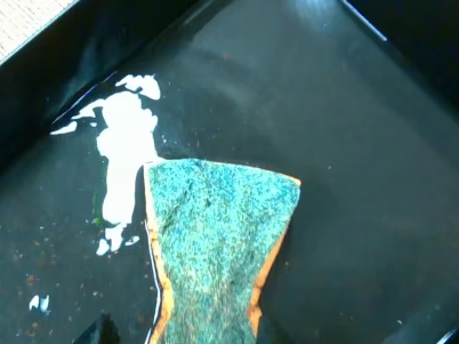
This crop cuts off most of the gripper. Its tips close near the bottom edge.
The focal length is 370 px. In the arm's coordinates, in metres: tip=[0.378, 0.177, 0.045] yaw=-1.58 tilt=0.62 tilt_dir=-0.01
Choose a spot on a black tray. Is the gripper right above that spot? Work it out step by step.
Black tray: pixel (393, 109)
Going straight down, the gripper lands at: (183, 325)
Offset right in the image ≈ 0.088 m
Offset up in the image ≈ 0.086 m
Image right, in the arm's axes = (cos(yaw), sin(yaw)) = (cos(-1.58), sin(-1.58)) = (-0.009, -1.000)
Image up, in the arm's axes = (-sin(yaw), cos(yaw)) = (1.000, -0.009)
Move = offset right * image right + offset up * image up = 0.088 * (-0.009, -1.000) + 0.086 * (1.000, -0.009) = (0.085, -0.089) m
New position = tip + move = (0.378, 0.177) + (0.085, -0.089) = (0.463, 0.088) m
Distance to move = sqrt(0.085^2 + (-0.089)^2) = 0.123 m
Lined up (within 0.02 m)? 0.123 >= 0.02, so no
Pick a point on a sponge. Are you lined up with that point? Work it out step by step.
Sponge: pixel (220, 206)
Going straight down, the gripper lands at: (183, 325)
Offset right in the image ≈ 0.012 m
Offset up in the image ≈ 0.037 m
Image right, in the arm's axes = (cos(yaw), sin(yaw)) = (cos(-1.58), sin(-1.58)) = (-0.009, -1.000)
Image up, in the arm's axes = (-sin(yaw), cos(yaw)) = (1.000, -0.009)
Move = offset right * image right + offset up * image up = 0.012 * (-0.009, -1.000) + 0.037 * (1.000, -0.009) = (0.037, -0.012) m
New position = tip + move = (0.378, 0.177) + (0.037, -0.012) = (0.415, 0.165) m
Distance to move = sqrt(0.037^2 + (-0.012)^2) = 0.039 m
Lined up (within 0.02 m)? 0.039 >= 0.02, so no
